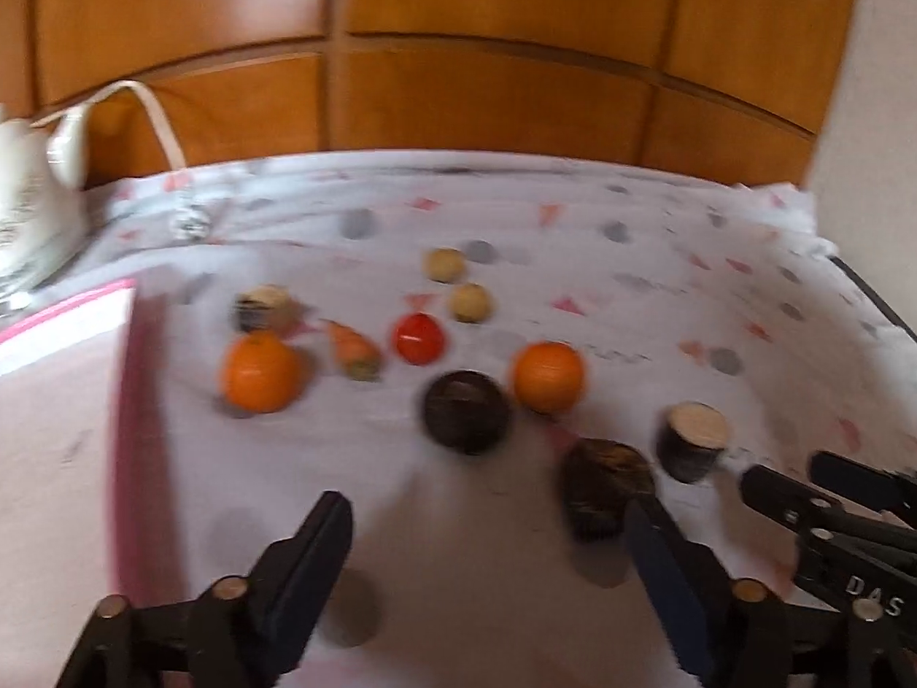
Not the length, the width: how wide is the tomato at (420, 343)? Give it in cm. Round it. Something like 3 cm.
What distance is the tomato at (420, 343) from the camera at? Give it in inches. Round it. It's 9 in away.
